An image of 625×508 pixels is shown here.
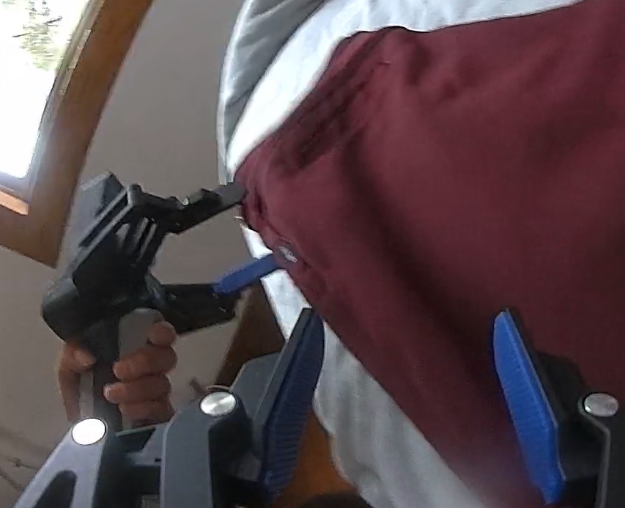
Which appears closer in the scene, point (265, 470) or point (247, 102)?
point (265, 470)

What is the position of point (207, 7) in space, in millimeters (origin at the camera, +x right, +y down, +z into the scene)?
(-313, -643, 1073)

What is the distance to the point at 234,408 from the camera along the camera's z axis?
8.3 cm

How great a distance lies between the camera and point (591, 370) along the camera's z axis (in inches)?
5.03

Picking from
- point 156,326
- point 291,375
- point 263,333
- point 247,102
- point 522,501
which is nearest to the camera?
point 291,375

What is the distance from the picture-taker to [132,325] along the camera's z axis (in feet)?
0.964

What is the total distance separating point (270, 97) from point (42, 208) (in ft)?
3.149

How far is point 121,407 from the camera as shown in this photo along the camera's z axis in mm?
276

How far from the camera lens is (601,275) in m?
0.129

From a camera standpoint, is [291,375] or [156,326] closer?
[291,375]

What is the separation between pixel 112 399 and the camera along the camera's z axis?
27.5cm

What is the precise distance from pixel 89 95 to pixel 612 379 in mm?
1296

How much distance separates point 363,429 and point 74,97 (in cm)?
120.3

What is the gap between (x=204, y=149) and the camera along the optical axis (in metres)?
1.233

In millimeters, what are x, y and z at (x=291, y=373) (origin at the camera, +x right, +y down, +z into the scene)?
(-5, 27, 100)

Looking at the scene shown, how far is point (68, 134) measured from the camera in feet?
3.659

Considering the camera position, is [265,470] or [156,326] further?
[156,326]

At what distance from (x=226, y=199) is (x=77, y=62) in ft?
3.494

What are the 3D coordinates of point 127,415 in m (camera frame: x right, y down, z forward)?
(-0.128, 0.108, 0.275)

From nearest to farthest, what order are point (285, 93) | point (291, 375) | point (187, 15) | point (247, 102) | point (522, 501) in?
point (291, 375) → point (522, 501) → point (285, 93) → point (247, 102) → point (187, 15)

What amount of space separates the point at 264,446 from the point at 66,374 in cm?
27.7

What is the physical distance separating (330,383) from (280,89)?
40.4 cm

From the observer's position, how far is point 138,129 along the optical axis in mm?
1161
